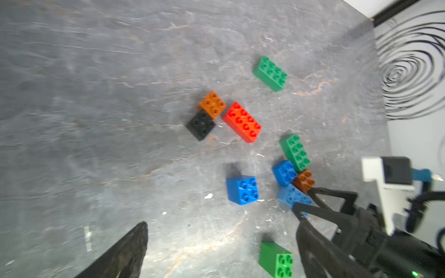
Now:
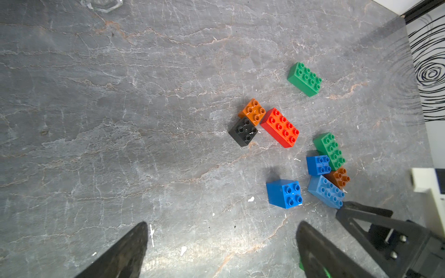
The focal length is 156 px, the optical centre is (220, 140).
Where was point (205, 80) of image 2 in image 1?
[159, 69]
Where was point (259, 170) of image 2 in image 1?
[219, 166]
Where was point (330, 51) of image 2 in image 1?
[299, 47]
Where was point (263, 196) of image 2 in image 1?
[222, 193]
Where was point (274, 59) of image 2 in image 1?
[240, 51]
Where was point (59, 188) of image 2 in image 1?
out of view
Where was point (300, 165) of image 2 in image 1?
[263, 160]
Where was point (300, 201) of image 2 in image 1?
[257, 197]
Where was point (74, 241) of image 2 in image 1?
out of view
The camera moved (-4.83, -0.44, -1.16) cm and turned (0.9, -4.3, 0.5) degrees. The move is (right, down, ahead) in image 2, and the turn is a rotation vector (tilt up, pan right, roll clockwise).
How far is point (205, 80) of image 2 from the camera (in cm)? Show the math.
Match in image 1: (159, 69)
Lens distortion: small
Corrected for the turn = (159, 69) rotated by (-0.9, 4.3, -0.5) degrees = (172, 74)
Shift in x = 172 - 205 = -33 px
Pixels from centre = 172 - 220 = -48 px
Depth = (focal length · move right - pixels from centre · move ahead) / shift = (156 · (-4.83) - (-48) · (-1.16)) / (-33) = (-753.48 - 55.68) / (-33) = -809.16 / (-33) = 24.5 cm
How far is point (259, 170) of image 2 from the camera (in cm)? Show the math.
Match in image 1: (219, 166)
Lens distortion: small
Corrected for the turn = (219, 166) rotated by (-0.9, 4.3, -0.5) degrees = (231, 169)
Shift in x = 231 - 259 = -28 px
Pixels from centre = 231 - 220 = 11 px
Depth = (focal length · move right - pixels from centre · move ahead) / shift = (156 · (-4.83) - 11 · (-1.16)) / (-28) = (-753.48 - (-12.76)) / (-28) = -740.72 / (-28) = 26.5 cm
